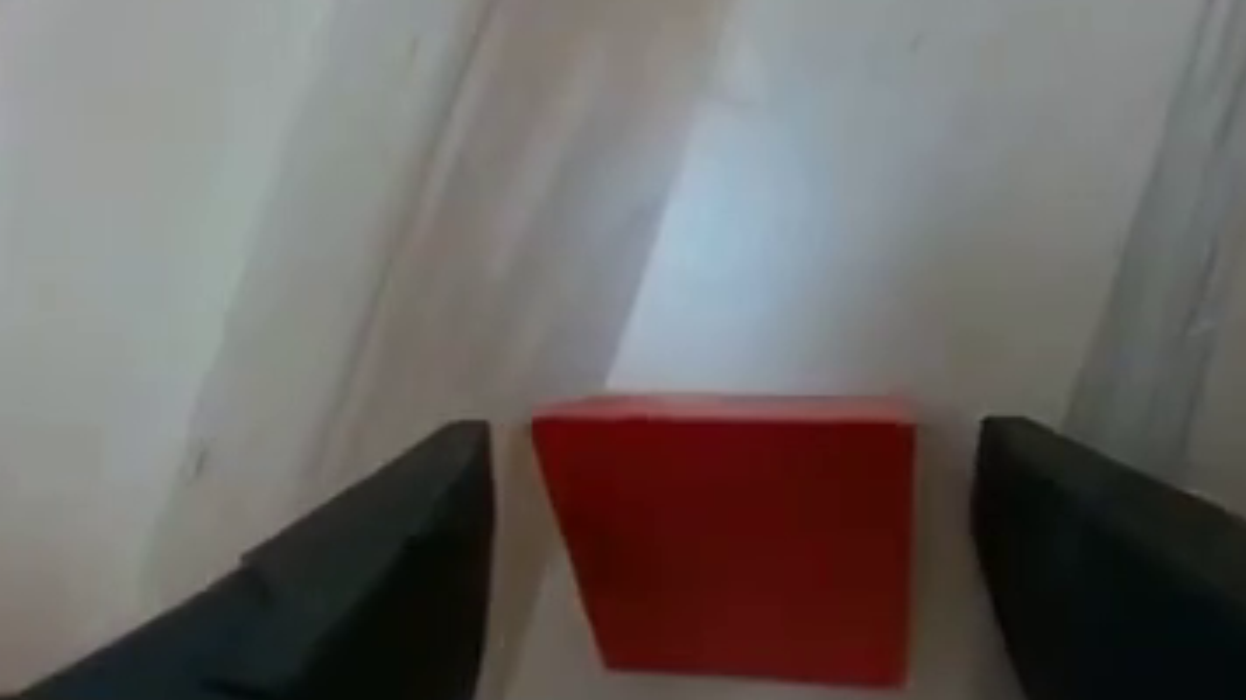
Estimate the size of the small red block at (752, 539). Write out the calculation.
Physical size ≈ 3.2 cm
Edges: (566, 535), (909, 543)
Size in the image = √((909 − 566)² + (543 − 535)²) = 343 px
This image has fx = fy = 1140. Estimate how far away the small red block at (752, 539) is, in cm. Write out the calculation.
Distance from the camera = focal length × physical size / size in the image = 1140 × 3.2 / 343 = 10.6 cm
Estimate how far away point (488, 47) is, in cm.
11.9
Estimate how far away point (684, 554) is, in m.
0.11
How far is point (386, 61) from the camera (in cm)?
12.1
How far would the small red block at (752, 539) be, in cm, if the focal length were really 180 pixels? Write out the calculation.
Distance from the camera = focal length × physical size / size in the image = 180 × 3.2 / 343 = 1.7 cm
